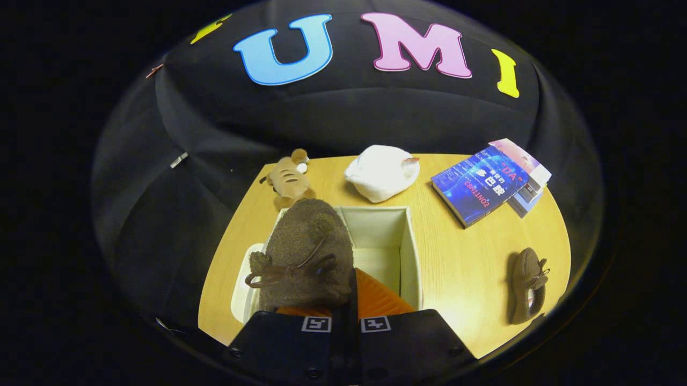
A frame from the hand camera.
[INFO] farther from lens, the spot at [420, 194] or the spot at [372, 113]: spot at [372, 113]
[INFO] the spot at [231, 264] distance from viewpoint (cm): 39.1
[INFO] the spot at [452, 133] observed depth (cm): 54.1
[INFO] which farther the spot at [361, 149] or the spot at [434, 98]: spot at [361, 149]
[INFO] 3D distance between the spot at [361, 149] and the spot at [372, 113] (cm): 17.1
[INFO] the spot at [435, 114] depth (cm): 49.3
